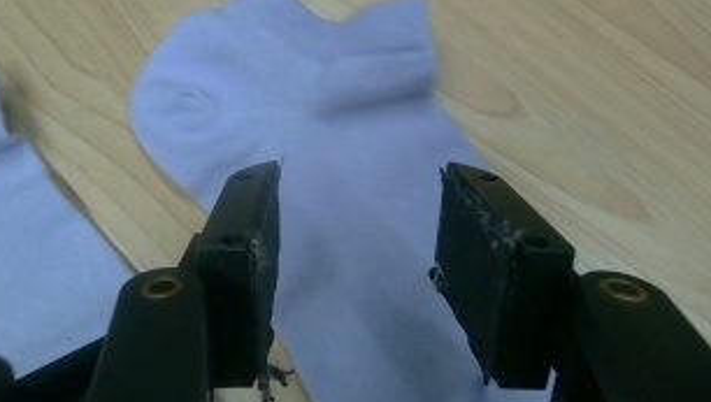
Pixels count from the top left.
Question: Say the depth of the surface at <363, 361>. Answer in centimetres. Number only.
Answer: 15

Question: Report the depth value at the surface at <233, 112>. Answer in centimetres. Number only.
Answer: 16

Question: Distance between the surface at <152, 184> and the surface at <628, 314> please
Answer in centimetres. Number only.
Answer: 13

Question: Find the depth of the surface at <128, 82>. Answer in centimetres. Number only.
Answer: 16

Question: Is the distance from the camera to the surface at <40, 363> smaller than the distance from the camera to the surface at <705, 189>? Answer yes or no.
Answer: yes

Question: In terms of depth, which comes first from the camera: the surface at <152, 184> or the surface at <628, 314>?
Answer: surface at <628, 314>

